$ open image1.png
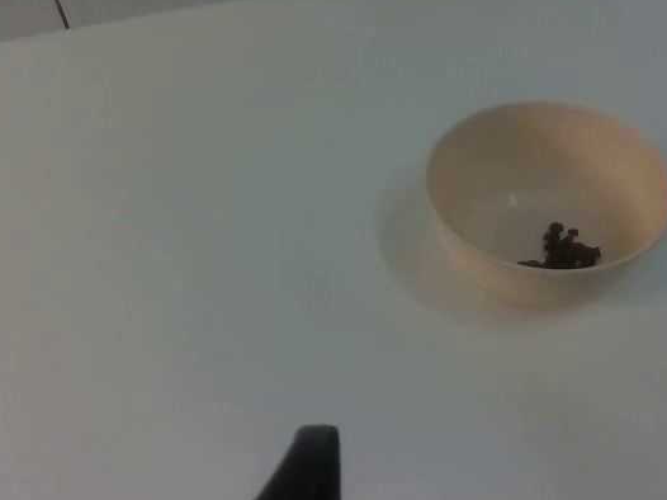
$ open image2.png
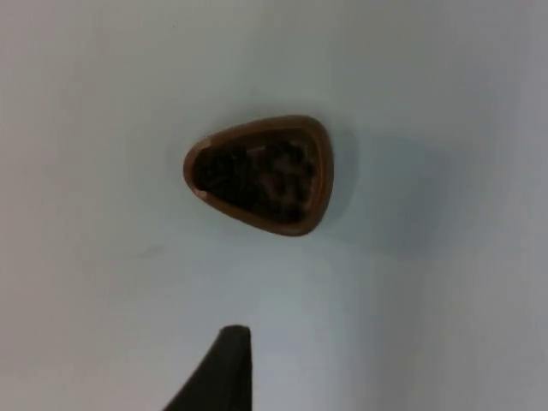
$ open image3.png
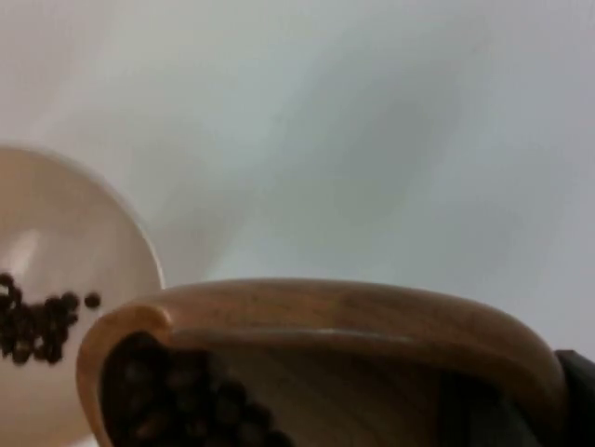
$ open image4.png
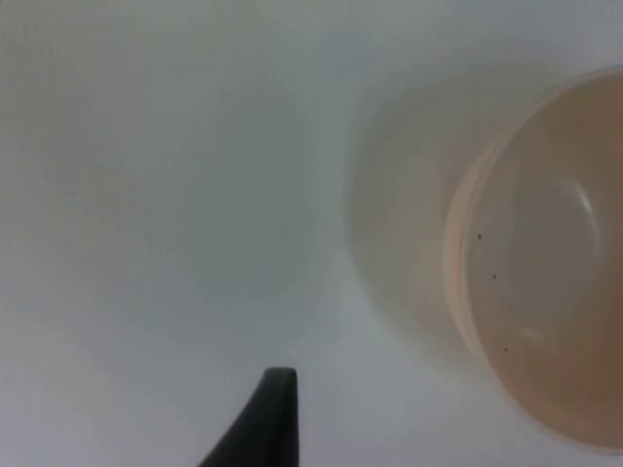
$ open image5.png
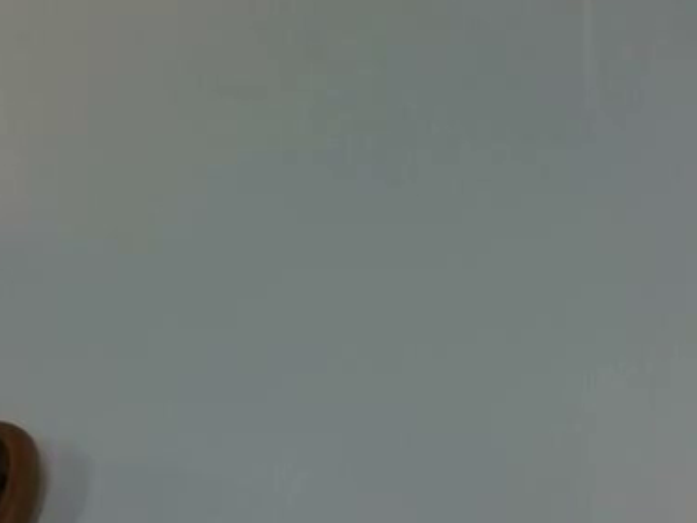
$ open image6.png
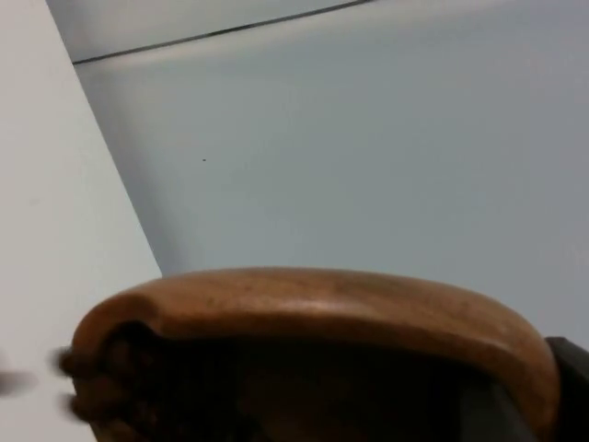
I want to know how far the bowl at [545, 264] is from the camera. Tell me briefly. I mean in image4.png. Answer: 29.5 centimetres from the camera.
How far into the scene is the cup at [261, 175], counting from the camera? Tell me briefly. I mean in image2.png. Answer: Around 34.1 centimetres.
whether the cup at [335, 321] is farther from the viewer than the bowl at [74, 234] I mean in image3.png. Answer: no
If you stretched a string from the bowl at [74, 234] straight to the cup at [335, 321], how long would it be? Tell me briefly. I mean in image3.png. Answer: Roughly 31.9 centimetres in a straight line.
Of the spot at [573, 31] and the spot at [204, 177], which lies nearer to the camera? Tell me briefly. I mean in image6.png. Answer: The spot at [573, 31] is closer to the camera.
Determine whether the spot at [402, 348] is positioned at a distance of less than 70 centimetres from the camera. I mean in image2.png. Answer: yes
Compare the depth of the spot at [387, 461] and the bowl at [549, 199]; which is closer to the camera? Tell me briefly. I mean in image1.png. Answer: The spot at [387, 461], it seems.
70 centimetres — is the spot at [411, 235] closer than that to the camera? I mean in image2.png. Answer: yes
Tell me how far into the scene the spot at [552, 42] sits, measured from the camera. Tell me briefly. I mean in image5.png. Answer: The depth is 65.6 centimetres.
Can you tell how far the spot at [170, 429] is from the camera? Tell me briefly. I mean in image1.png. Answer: It's 44.3 centimetres away.
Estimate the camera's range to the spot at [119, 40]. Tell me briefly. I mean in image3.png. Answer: 39.1 centimetres, roughly.
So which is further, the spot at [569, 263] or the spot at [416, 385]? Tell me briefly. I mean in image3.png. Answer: That's the spot at [569, 263].
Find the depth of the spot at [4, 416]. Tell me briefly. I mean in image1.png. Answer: Maybe 45.6 centimetres.
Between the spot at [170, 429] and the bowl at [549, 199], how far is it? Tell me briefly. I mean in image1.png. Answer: The distance is about 29.3 centimetres.
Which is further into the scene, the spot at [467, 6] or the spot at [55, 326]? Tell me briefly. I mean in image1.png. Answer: The spot at [467, 6] is the more distant one.
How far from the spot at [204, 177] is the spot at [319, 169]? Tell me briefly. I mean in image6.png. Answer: Looks like 12.0 centimetres.
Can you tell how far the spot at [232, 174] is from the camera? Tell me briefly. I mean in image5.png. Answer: Roughly 58.0 centimetres.
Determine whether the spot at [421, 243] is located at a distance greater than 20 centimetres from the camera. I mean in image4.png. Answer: yes
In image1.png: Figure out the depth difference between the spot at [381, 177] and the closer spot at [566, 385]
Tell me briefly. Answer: About 12.3 centimetres further away.
